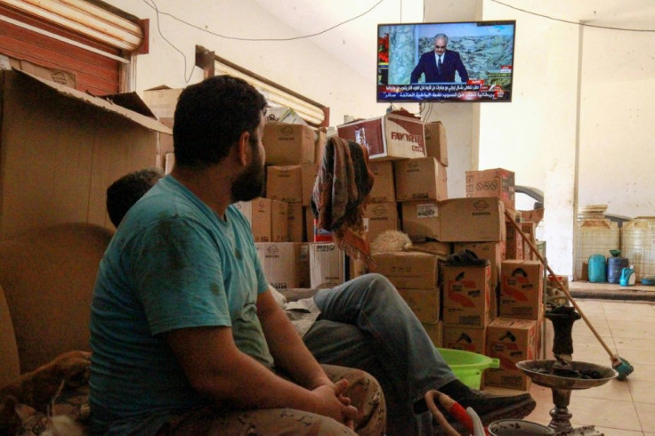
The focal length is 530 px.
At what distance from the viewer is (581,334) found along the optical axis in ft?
13.9

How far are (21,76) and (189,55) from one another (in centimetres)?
328

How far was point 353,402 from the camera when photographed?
50.1 inches

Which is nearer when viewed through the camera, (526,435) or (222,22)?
(526,435)

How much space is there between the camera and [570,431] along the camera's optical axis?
5.77ft

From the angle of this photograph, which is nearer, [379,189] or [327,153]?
[327,153]

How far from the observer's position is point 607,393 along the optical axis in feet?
8.75

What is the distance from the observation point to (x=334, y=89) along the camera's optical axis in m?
7.39

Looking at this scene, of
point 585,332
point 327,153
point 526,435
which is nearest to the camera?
point 526,435

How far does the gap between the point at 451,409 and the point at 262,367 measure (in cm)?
64

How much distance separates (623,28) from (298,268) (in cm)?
590

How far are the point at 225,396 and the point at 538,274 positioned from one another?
2482mm

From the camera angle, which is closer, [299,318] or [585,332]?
[299,318]

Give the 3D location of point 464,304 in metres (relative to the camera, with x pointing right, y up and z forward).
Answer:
(0.73, -0.46, 2.82)

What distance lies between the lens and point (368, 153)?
3.07 meters

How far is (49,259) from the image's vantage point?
4.34ft

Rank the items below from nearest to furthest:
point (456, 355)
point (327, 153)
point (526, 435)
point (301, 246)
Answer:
point (526, 435)
point (456, 355)
point (327, 153)
point (301, 246)

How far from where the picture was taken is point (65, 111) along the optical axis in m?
1.51

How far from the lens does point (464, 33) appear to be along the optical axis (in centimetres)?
417

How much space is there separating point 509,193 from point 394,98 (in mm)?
1256

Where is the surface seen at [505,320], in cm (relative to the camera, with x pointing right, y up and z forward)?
(101, -58, 298)

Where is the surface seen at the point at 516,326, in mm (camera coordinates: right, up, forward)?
(1007, -576, 2816)

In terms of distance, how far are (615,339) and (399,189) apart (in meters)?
2.23
